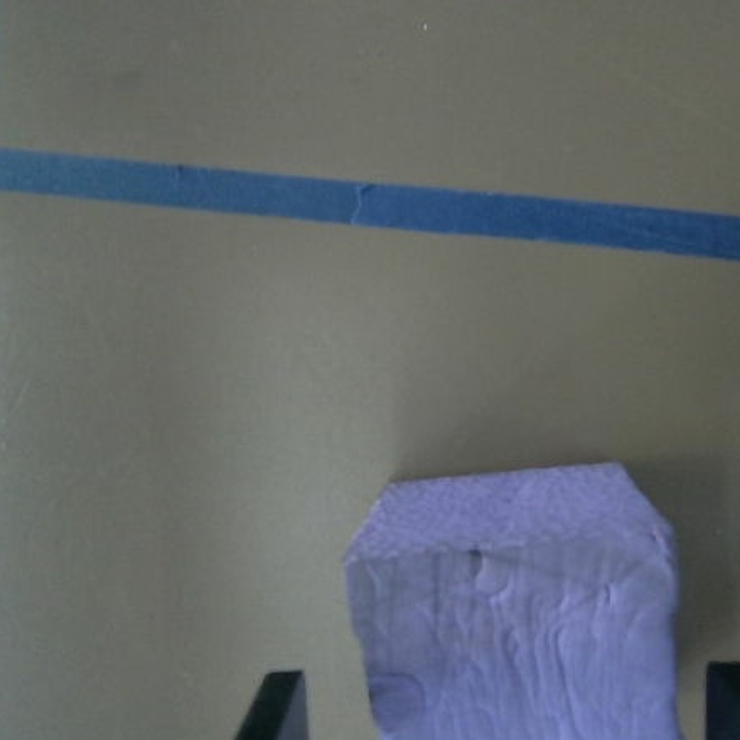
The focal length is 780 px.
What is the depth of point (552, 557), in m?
0.133
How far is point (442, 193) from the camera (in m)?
0.178
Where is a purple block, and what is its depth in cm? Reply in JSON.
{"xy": [514, 649], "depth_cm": 13.4}
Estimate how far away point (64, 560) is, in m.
0.197
